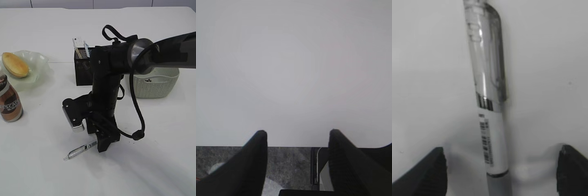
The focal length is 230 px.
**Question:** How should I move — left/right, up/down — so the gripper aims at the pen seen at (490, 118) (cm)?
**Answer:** left 0.5 / up 2.1

